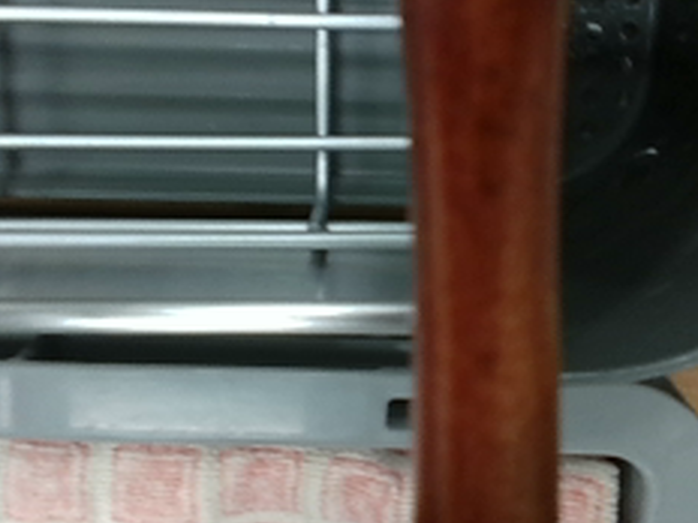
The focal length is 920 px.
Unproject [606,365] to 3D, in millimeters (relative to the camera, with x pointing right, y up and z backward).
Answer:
(38, -15, -134)

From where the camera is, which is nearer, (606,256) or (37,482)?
(606,256)

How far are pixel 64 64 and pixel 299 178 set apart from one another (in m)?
0.067

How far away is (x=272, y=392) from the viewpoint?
0.570 feet

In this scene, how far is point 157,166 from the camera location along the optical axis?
0.247 m

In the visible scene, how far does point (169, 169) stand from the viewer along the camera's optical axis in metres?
0.246

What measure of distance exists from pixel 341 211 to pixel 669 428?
0.104 m

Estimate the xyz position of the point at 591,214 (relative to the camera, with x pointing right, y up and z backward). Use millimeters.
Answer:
(54, 10, -201)

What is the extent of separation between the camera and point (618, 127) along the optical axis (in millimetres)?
223

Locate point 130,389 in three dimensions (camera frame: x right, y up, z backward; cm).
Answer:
(-4.0, -2.3, -17.4)

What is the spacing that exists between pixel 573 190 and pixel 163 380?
108mm

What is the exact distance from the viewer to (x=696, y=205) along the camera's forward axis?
6.60 inches

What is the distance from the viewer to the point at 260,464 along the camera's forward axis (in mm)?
196

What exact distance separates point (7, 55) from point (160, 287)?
9.8 cm

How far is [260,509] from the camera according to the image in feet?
0.668

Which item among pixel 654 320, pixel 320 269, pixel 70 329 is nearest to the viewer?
pixel 654 320

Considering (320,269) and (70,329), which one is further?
(320,269)

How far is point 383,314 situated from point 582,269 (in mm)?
41

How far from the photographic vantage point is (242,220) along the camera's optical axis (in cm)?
25.0

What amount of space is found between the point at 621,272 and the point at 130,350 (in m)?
0.092

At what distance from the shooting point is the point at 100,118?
24.6cm

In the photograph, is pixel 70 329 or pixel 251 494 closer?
pixel 70 329

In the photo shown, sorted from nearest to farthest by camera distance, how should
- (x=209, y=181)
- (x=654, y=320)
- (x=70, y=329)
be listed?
(x=654, y=320) → (x=70, y=329) → (x=209, y=181)
